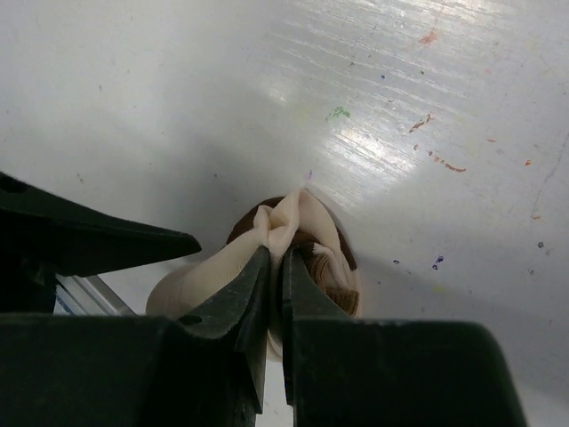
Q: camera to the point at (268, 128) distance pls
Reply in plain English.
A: In this image, the depth of the point at (268, 128) is roughly 15.8 centimeters.
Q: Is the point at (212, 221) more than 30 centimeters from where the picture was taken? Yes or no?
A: no
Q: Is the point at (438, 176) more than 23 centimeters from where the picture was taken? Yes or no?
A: no
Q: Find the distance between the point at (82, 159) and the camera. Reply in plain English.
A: Relative to the camera, the point at (82, 159) sits at a depth of 26.1 centimeters.
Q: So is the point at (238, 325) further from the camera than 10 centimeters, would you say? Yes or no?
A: no
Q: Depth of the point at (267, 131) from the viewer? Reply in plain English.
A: The picture puts the point at (267, 131) at a depth of 15.9 centimeters.
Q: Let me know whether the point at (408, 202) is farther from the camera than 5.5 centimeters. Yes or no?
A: yes
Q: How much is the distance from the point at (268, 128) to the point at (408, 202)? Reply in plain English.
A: The actual distance between the point at (268, 128) and the point at (408, 202) is close to 7.0 centimeters.
